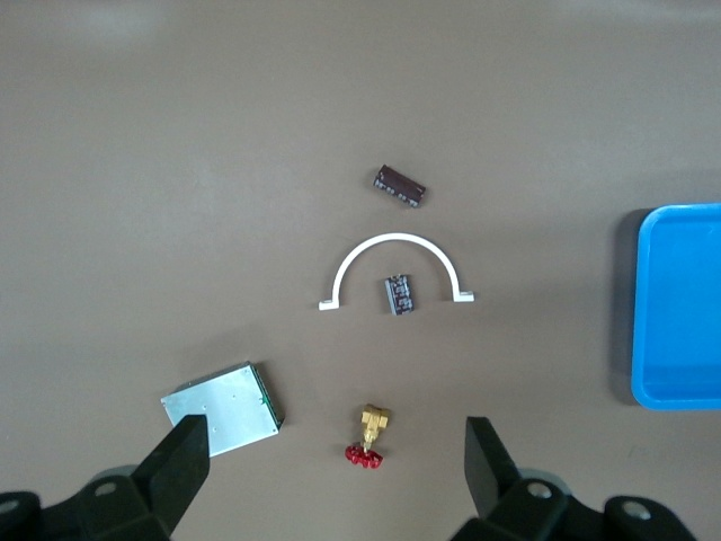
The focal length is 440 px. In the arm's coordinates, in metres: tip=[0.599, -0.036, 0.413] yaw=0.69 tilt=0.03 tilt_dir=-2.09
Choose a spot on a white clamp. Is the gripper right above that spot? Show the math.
White clamp: pixel (459, 295)
Spot straight below the gripper: (364, 291)
Offset right in the image ~ 0.121 m
Offset up in the image ~ -0.005 m
Image right, in the arm's axes = (cos(yaw), sin(yaw)) = (cos(0.69), sin(0.69)) = (0.771, 0.637)
Image up, in the arm's axes = (-sin(yaw), cos(yaw)) = (-0.637, 0.771)
Move = offset right * image right + offset up * image up = 0.121 * (0.771, 0.637) + (-0.005) * (-0.637, 0.771) = (0.096, 0.073) m
Target = tip + move = (0.599, -0.036) + (0.096, 0.073) = (0.695, 0.037) m
Distance to move = sqrt(0.096**2 + 0.073**2) = 0.121 m
Lined up (within 0.02 m)? 0.121 >= 0.02, so no
